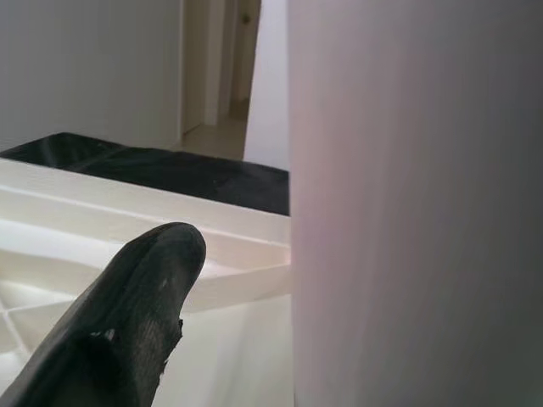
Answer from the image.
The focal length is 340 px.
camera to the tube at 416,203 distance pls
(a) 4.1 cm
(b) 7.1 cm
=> b
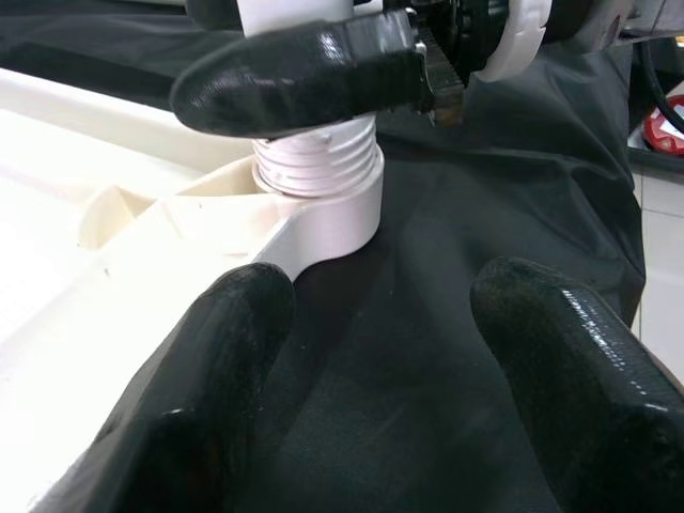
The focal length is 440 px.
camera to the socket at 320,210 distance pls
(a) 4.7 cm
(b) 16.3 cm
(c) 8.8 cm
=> b
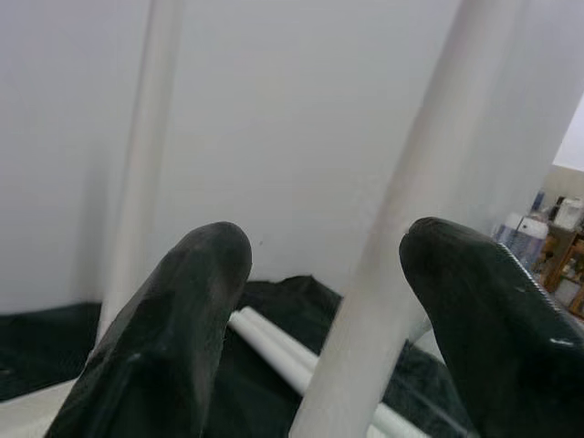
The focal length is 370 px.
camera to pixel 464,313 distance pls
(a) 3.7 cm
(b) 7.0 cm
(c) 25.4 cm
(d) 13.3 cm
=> b
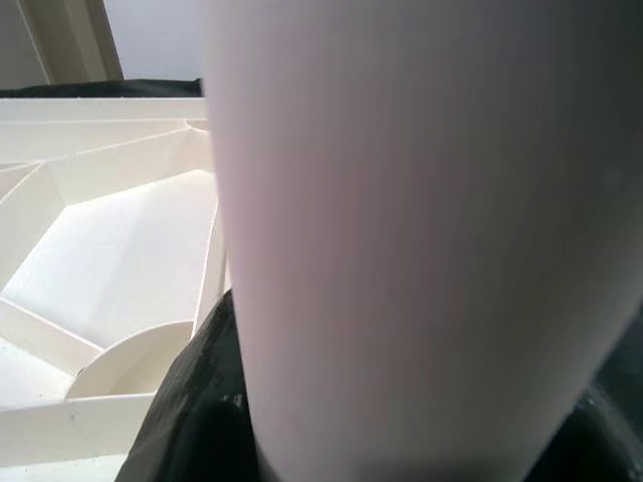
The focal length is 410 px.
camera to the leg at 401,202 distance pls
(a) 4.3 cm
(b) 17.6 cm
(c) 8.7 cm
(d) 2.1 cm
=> a
